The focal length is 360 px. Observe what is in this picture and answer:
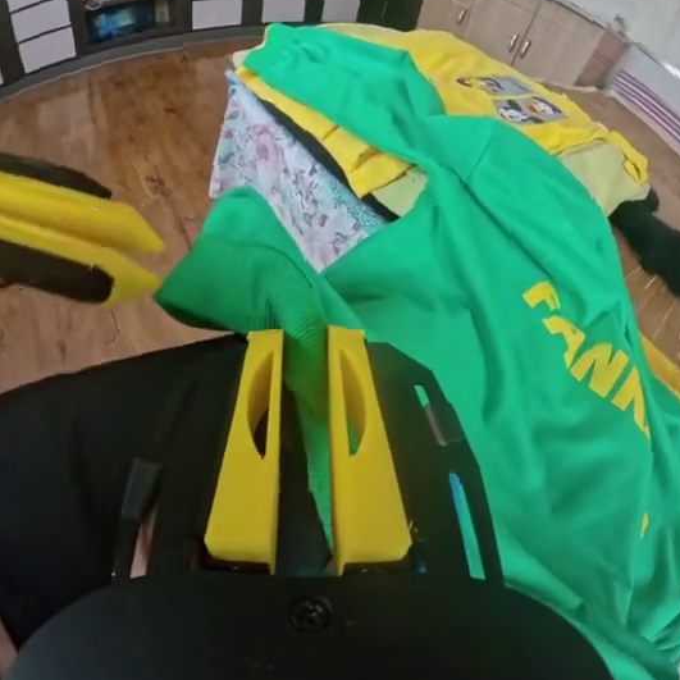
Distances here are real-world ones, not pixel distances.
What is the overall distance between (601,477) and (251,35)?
311.0cm

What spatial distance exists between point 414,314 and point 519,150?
8.00 inches

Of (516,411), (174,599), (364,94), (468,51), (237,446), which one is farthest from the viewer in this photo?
(468,51)

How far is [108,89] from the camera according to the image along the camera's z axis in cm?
148.2

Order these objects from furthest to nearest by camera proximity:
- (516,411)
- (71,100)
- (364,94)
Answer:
(71,100) → (364,94) → (516,411)

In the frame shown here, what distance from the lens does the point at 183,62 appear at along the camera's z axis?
1721 millimetres

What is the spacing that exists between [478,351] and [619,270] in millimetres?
216

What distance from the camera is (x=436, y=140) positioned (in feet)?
1.087

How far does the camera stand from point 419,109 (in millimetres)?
366

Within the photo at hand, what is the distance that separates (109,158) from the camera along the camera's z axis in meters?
1.193

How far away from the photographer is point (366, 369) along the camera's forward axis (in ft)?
0.323

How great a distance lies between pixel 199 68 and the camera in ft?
5.512

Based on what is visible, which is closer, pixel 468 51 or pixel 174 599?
pixel 174 599

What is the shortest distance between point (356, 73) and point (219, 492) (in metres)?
0.539

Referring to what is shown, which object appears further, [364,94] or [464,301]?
[364,94]

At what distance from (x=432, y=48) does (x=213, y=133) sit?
3.579 feet

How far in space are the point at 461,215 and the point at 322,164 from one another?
0.741 feet

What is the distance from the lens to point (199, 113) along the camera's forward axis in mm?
1420

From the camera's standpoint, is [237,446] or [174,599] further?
[237,446]

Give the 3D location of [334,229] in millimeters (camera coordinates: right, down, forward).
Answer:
(-6, -151, 478)

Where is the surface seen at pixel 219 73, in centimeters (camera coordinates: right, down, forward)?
(-66.9, -153.7, 165.8)

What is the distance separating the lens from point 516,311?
309mm

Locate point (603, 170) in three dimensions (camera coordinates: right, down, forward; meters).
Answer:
(0.428, -0.265, 0.451)
